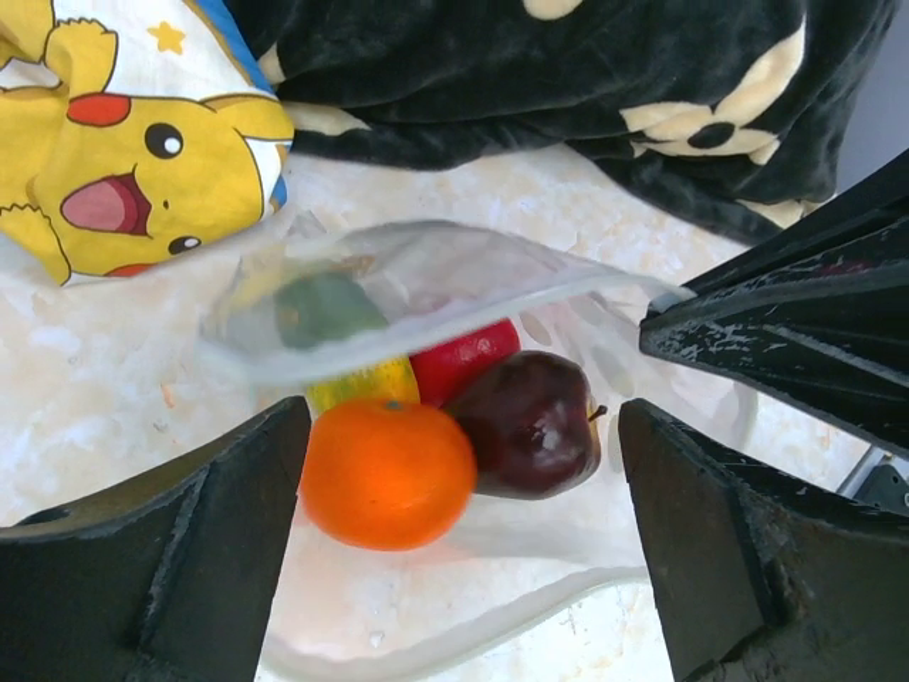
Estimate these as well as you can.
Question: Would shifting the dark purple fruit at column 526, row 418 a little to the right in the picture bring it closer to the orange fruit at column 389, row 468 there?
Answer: No.

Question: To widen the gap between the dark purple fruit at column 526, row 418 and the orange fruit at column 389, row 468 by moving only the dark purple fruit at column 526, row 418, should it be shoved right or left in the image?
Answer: Right.

